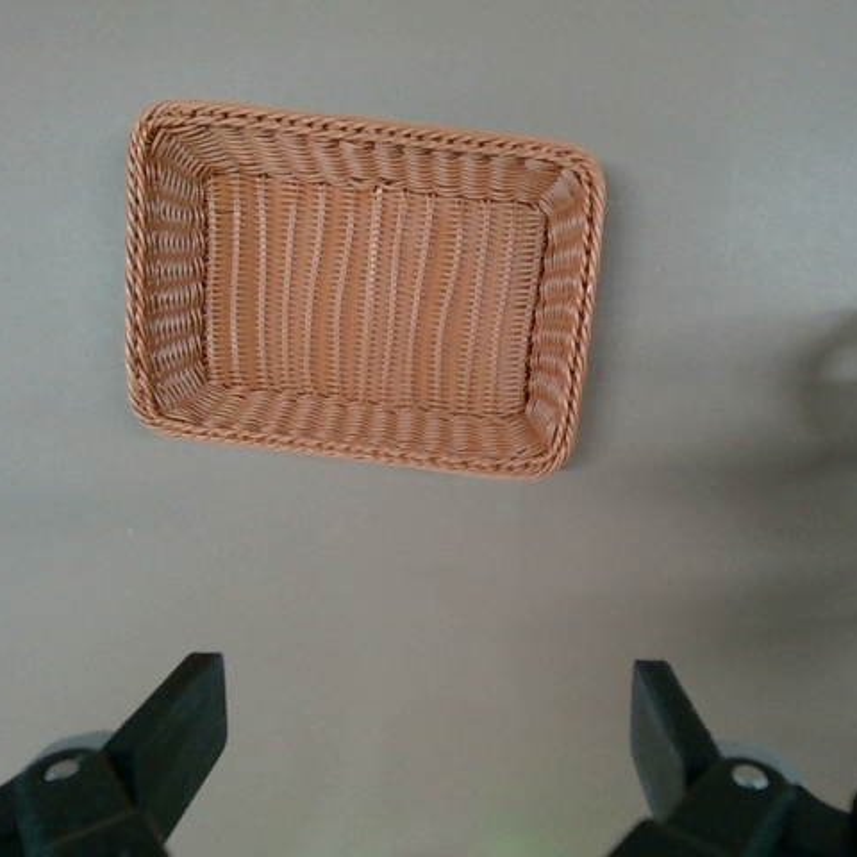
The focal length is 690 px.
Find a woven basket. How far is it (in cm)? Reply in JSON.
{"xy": [366, 290], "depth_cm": 56.5}
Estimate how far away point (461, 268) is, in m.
0.56
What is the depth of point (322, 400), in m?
0.58
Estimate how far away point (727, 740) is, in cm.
63.9
